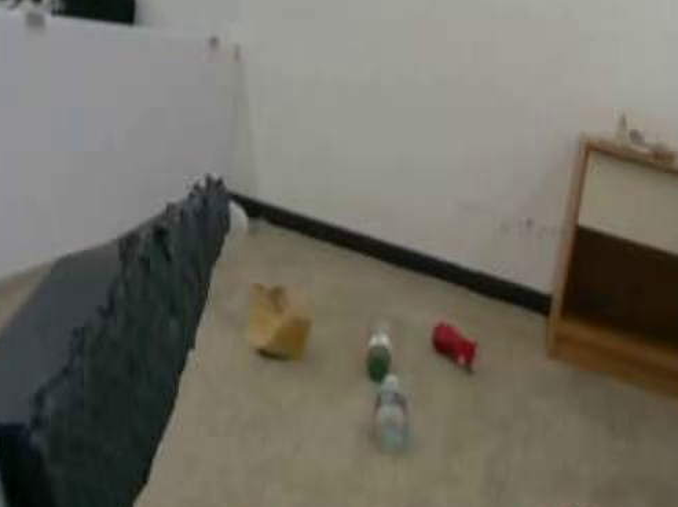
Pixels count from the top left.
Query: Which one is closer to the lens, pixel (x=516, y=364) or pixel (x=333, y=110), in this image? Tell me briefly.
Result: Closer: pixel (x=516, y=364)
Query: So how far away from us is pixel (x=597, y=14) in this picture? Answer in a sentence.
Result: That's 1.80 metres.
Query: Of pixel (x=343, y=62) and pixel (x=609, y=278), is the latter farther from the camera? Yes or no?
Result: no
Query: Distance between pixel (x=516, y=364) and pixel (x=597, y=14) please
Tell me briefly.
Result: Roughly 0.81 metres.
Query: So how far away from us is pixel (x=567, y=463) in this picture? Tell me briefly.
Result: Roughly 1.23 metres from the viewpoint.
